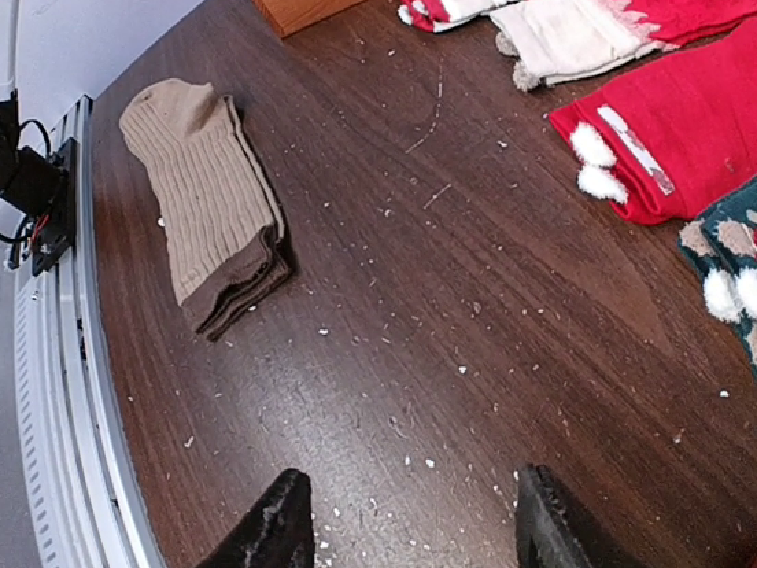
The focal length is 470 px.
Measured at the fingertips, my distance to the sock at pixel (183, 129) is 33.1 cm.
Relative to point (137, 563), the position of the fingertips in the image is higher.
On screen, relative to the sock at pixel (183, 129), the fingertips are lower.
